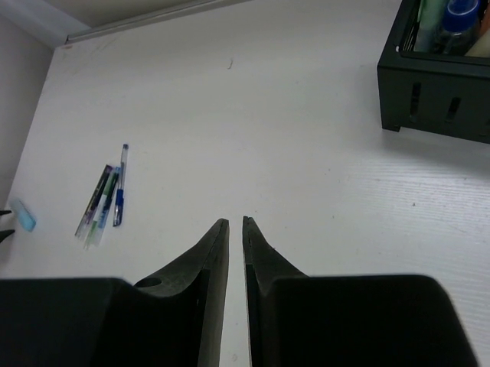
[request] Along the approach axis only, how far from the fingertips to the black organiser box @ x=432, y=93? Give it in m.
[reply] To be level with the black organiser box @ x=432, y=93, the gripper must still advance 0.138 m.
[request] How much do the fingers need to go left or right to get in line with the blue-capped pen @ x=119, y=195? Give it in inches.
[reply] The arm's lateral step to align the jaws with the blue-capped pen @ x=119, y=195 is 8.3 in left.
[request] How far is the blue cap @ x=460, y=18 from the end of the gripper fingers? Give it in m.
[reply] Measured at the fingertips, my distance to the blue cap @ x=460, y=18 is 0.236 m.
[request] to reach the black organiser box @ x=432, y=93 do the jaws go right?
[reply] yes
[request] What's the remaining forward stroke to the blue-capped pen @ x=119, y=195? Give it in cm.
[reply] Along the gripper's pointing direction, the blue-capped pen @ x=119, y=195 lies ahead of the fingertips by 24.0 cm.
